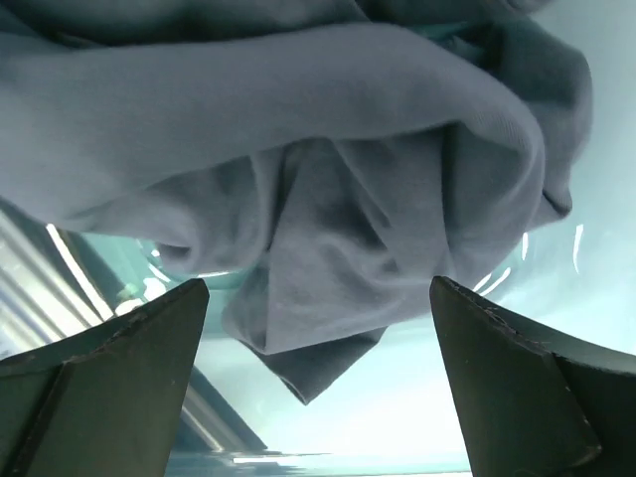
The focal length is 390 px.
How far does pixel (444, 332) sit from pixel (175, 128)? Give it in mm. 110
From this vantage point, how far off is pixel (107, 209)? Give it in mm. 156
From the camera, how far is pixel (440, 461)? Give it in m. 0.305
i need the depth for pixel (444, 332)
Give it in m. 0.136
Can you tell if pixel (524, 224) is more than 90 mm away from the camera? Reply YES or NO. YES.
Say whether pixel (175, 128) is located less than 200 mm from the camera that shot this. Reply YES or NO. YES.
